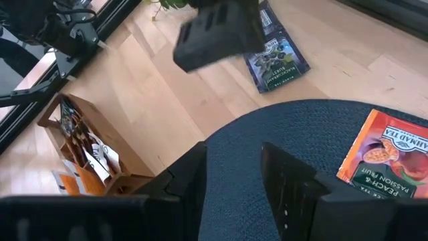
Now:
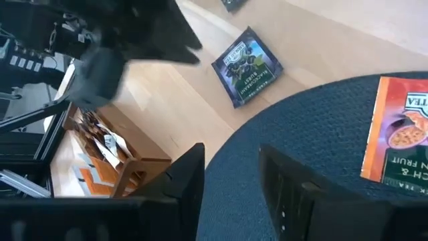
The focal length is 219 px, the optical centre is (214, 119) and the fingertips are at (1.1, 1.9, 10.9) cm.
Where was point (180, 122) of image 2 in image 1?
[171, 144]
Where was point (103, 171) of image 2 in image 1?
[88, 182]
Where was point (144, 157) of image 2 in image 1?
[133, 173]
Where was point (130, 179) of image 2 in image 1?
[114, 194]
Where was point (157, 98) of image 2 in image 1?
[148, 114]
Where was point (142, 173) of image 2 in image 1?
[125, 188]
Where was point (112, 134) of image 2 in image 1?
[100, 144]
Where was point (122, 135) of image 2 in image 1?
[110, 146]
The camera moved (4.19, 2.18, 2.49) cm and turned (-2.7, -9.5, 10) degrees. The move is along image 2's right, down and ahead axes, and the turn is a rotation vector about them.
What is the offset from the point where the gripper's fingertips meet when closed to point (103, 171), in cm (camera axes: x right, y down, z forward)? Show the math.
Same point in image 1: (88, 182)
Lens distortion: small
Without the rotation = (88, 182) rotated by (2.7, 9.5, -10) degrees = (144, 183)
Parallax in x = 144 - 103 = 41 px
Pixels from centre = 144 - 214 = -70 px
Depth = (focal length * move right - pixels from centre * move ahead) / parallax = (219 * 4.19 - (-70) * 2.49) / 41 = (917.61 - (-174.3)) / 41 = 1091.91 / 41 = 26.6 cm
Right of the camera = (x - centre x) * depth / focal length = (103 - 214) * 26.6 / 219 = -13.5 cm
Down from the camera = (y - centre y) * depth / focal length = (171 - 119) * 26.6 / 219 = 6.3 cm
From the fingertips = (right, down, depth) - fingertips = (-13.5, 6.3, 26.6) - (1.1, 1.9, 10.9) = (-14.6, 4.4, 15.7) cm
Would the fingertips close on that exact spot? no
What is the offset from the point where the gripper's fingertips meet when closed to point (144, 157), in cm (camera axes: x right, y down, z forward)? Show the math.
Same point in image 1: (133, 173)
Lens distortion: small
Without the rotation = (133, 173) rotated by (2.7, 9.5, -10) degrees = (182, 170)
Parallax in x = 182 - 144 = 38 px
Pixels from centre = 182 - 214 = -32 px
Depth = (focal length * move right - pixels from centre * move ahead) / parallax = (219 * 4.19 - (-32) * 2.49) / 38 = (917.61 - (-79.68)) / 38 = 997.29 / 38 = 26.2 cm
Right of the camera = (x - centre x) * depth / focal length = (144 - 214) * 26.2 / 219 = -8.4 cm
Down from the camera = (y - centre y) * depth / focal length = (157 - 119) * 26.2 / 219 = 4.5 cm
From the fingertips = (right, down, depth) - fingertips = (-8.4, 4.5, 26.2) - (1.1, 1.9, 10.9) = (-9.5, 2.6, 15.3) cm
Would the fingertips close on that exact spot? no
